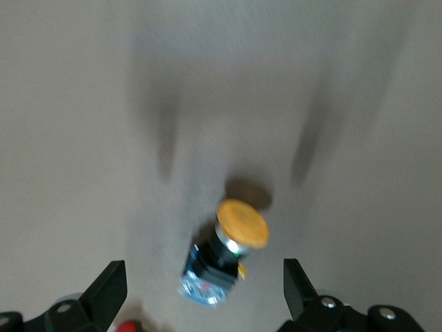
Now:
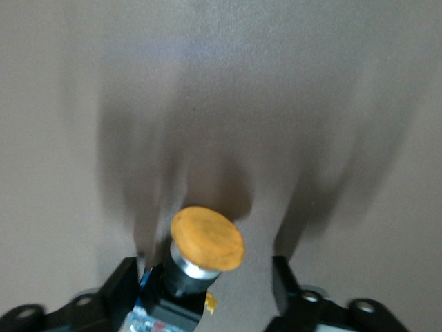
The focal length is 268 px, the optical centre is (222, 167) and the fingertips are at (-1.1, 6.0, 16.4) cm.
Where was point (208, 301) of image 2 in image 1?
[242, 270]
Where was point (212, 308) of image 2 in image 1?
[244, 276]
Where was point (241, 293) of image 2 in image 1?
[265, 266]
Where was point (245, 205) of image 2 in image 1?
[267, 198]
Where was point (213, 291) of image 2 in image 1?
[244, 264]
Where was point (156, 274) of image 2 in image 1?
[201, 249]
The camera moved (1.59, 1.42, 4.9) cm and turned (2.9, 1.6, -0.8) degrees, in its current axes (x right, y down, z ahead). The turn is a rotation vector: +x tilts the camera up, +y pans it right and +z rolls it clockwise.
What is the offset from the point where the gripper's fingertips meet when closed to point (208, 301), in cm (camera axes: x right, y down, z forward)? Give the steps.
Same point in image 1: (242, 270)
Lens distortion: small
Corrected for the turn = (242, 270) rotated by (-2.9, -1.6, 0.8) degrees = (233, 286)
Shift in x = 233 − 208 = 25 px
Pixels from centre = 233 − 222 = 11 px
Depth = (focal length × move right − pixels from centre × move ahead) ÷ shift = (268 × 1.59 − 11 × 4.9) ÷ 25 = (426.12 − 53.9) ÷ 25 = 372.22 ÷ 25 = 14.9 cm
Right of the camera = (x − centre x) × depth ÷ focal length = (208 − 222) × 14.9 ÷ 268 = -0.8 cm
Down from the camera = (y − centre y) × depth ÷ focal length = (301 − 167) × 14.9 ÷ 268 = 7.5 cm
From the fingertips = (right, down, depth) − fingertips = (-0.8, 7.5, 14.9) − (-1.1, 6.0, 16.4) = (0.3, 1.5, -1.5) cm
Between the fingers? maybe
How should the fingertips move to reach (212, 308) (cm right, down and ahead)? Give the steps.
Same point in image 1: (244, 276)
Lens distortion: small
Corrected for the turn = (244, 276) rotated by (-2.9, -1.6, 0.8) degrees = (235, 292)
Shift in x = 235 − 212 = 23 px
Pixels from centre = 235 − 222 = 13 px
Depth = (focal length × move right − pixels from centre × move ahead) ÷ shift = (268 × 1.59 − 13 × 4.9) ÷ 23 = (426.12 − 63.7) ÷ 23 = 362.42 ÷ 23 = 15.8 cm
Right of the camera = (x − centre x) × depth ÷ focal length = (212 − 222) × 15.8 ÷ 268 = -0.6 cm
Down from the camera = (y − centre y) × depth ÷ focal length = (308 − 167) × 15.8 ÷ 268 = 8.3 cm
From the fingertips = (right, down, depth) − fingertips = (-0.6, 8.3, 15.8) − (-1.1, 6.0, 16.4) = (0.5, 2.3, -0.6) cm
Between the fingers? no
